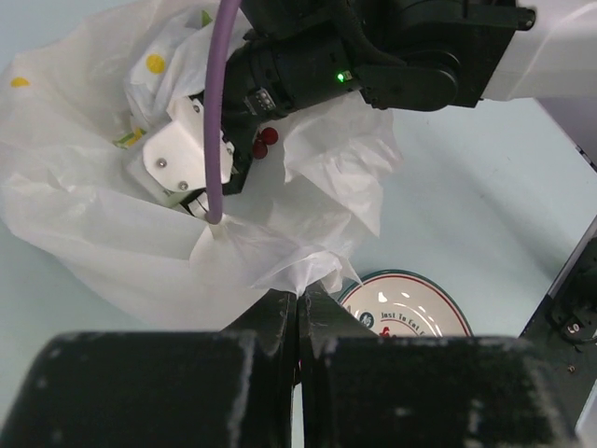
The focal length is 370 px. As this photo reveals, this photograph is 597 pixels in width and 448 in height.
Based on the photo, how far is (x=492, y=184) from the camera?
1.807 feet

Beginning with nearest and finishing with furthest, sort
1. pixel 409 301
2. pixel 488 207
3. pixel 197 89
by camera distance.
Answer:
pixel 197 89, pixel 409 301, pixel 488 207

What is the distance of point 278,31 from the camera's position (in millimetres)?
209

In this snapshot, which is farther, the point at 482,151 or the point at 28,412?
the point at 482,151

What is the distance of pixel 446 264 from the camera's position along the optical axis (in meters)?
0.473

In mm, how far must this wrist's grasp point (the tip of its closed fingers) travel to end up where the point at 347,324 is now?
65

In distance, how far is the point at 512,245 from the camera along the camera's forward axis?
525 millimetres

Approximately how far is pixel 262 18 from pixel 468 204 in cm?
42.0

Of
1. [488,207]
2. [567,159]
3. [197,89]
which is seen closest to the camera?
[197,89]

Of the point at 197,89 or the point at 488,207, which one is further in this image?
the point at 488,207

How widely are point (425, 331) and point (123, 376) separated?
1.442ft

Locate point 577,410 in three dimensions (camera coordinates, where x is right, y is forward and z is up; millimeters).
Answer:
(357, 466, -239)

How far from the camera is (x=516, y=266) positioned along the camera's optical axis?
51.5 centimetres

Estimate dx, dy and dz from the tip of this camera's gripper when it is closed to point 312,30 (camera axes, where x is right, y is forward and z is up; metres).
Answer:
(0.009, 0.064, 0.132)

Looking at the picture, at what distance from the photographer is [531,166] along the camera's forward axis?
23.48 inches

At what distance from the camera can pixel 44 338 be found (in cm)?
30.6

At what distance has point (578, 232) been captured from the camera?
0.584 metres

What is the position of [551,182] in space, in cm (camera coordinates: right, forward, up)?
(41.7, 60.2, 7.2)

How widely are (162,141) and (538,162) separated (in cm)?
62.1

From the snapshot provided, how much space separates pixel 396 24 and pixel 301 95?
2.88 inches

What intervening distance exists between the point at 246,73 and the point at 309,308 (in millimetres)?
193

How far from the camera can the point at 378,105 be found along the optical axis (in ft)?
0.751

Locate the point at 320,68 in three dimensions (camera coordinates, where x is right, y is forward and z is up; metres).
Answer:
(0.012, 0.224, 0.097)

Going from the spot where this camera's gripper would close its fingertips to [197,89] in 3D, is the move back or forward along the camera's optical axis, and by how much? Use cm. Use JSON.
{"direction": "forward", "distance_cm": 8.0}

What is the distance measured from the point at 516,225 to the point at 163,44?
0.523 m

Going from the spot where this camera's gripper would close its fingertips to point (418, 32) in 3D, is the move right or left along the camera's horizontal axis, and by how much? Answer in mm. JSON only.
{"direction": "right", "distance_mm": 63}

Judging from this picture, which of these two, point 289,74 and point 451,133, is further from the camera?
point 451,133
